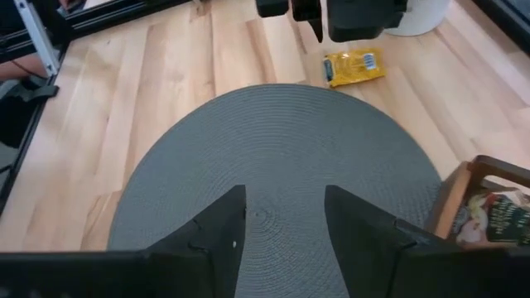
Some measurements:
If you counted objects on each side of the photo's vertical midline, which side's count, left or right, would include the yellow tea packet @ 354,66?
(a) left
(b) right
Answer:
b
If the yellow tea packet @ 354,66 swapped spots with whatever lies at the centre of the frame, would the centre item head left or right?
(a) right
(b) left
Answer:
a
